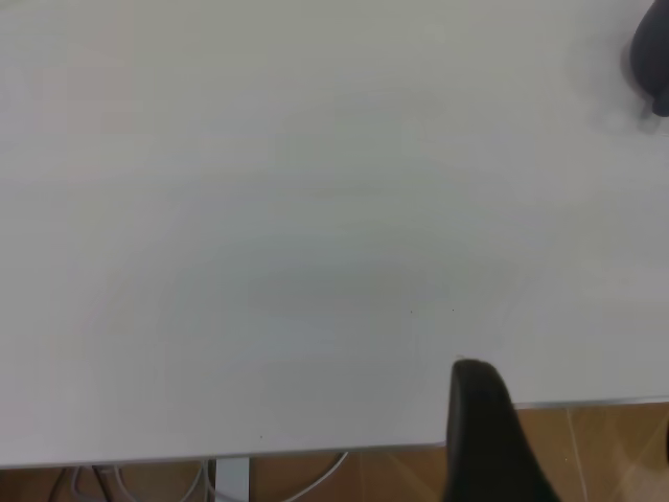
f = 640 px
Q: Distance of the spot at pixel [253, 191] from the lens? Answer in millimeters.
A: I'd say 533 mm.
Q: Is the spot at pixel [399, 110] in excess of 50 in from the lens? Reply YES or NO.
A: NO.
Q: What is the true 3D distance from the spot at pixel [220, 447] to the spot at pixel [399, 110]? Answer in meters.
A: Approximately 0.322 m.
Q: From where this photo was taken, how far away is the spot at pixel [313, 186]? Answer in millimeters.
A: It's about 535 mm away.
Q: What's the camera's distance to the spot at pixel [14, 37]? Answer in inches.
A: About 24.0 in from the camera.
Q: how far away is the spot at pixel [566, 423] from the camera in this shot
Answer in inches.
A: That's 61.9 in.
